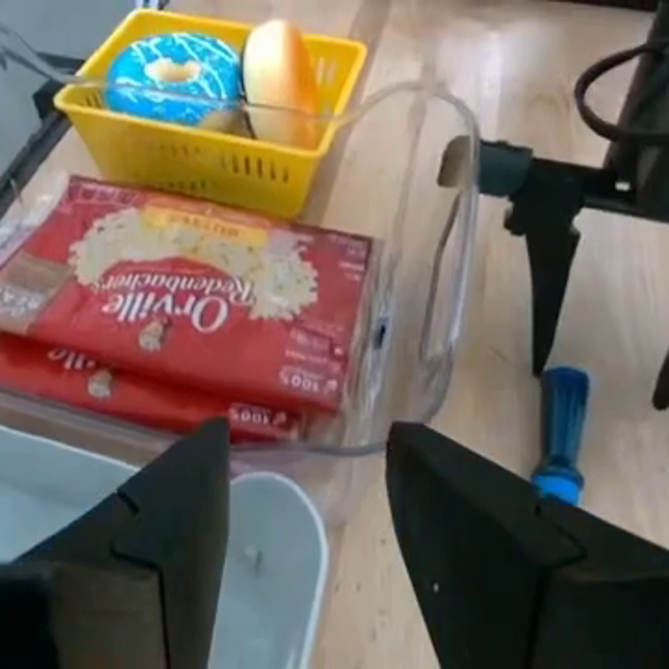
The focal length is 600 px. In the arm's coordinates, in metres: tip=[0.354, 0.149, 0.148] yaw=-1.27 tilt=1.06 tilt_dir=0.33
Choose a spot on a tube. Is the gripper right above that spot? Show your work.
Tube: at (558, 437)
Going straight down, the gripper lands at: (299, 560)
Gap right in the picture ≈ 0.115 m
Gap up in the picture ≈ 0.075 m
Picture right, in the arm's axes = (cos(yaw), sin(yaw)) = (cos(-1.27), sin(-1.27)) = (0.296, -0.955)
Picture up, in the arm's axes = (-sin(yaw), cos(yaw)) = (0.955, 0.296)
Move = gap right * picture right + gap up * picture up = 0.115 * (0.296, -0.955) + 0.075 * (0.955, 0.296) = (0.106, -0.088) m
New position = tip + move = (0.354, 0.149) + (0.106, -0.088) = (0.460, 0.061) m
Distance to move = sqrt(0.106^2 + (-0.088)^2) = 0.138 m
Lined up (within 0.02 m)? 0.138 >= 0.02, so no
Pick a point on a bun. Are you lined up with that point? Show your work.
Bun: at (279, 69)
Going straight down, the gripper lands at: (299, 560)
Gap right in the picture ≈ 0.001 m
Gap up in the picture ≈ 0.248 m
Picture right, in the arm's axes = (cos(yaw), sin(yaw)) = (cos(-1.27), sin(-1.27)) = (0.296, -0.955)
Picture up, in the arm's axes = (-sin(yaw), cos(yaw)) = (0.955, 0.296)
Move = gap right * picture right + gap up * picture up = 0.001 * (0.296, -0.955) + 0.248 * (0.955, 0.296) = (0.237, 0.072) m
New position = tip + move = (0.354, 0.149) + (0.237, 0.072) = (0.591, 0.221) m
Distance to move = sqrt(0.237^2 + 0.072^2) = 0.248 m
Lined up (within 0.02 m)? 0.248 >= 0.02, so no
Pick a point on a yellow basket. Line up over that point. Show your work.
Yellow basket: at (192, 164)
Going straight down, the gripper lands at: (299, 560)
Gap right in the picture ≈ -0.045 m
Gap up in the picture ≈ 0.212 m
Picture right, in the arm's axes = (cos(yaw), sin(yaw)) = (cos(-1.27), sin(-1.27)) = (0.296, -0.955)
Picture up, in the arm's axes = (-sin(yaw), cos(yaw)) = (0.955, 0.296)
Move = gap right * picture right + gap up * picture up = -0.045 * (0.296, -0.955) + 0.212 * (0.955, 0.296) = (0.189, 0.106) m
New position = tip + move = (0.354, 0.149) + (0.189, 0.106) = (0.543, 0.255) m
Distance to move = sqrt(0.189^2 + 0.106^2) = 0.217 m
Lined up before the move (within 0.02 m)? 0.217 >= 0.02, so no
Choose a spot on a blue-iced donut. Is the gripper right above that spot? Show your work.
Blue-iced donut: at (171, 75)
Going straight down, the gripper lands at: (299, 560)
Gap right in the picture ≈ -0.057 m
Gap up in the picture ≈ 0.263 m
Picture right, in the arm's axes = (cos(yaw), sin(yaw)) = (cos(-1.27), sin(-1.27)) = (0.296, -0.955)
Picture up, in the arm's axes = (-sin(yaw), cos(yaw)) = (0.955, 0.296)
Move = gap right * picture right + gap up * picture up = -0.057 * (0.296, -0.955) + 0.263 * (0.955, 0.296) = (0.234, 0.132) m
New position = tip + move = (0.354, 0.149) + (0.234, 0.132) = (0.588, 0.281) m
Distance to move = sqrt(0.234^2 + 0.132^2) = 0.269 m
Lined up (within 0.02 m)? 0.269 >= 0.02, so no
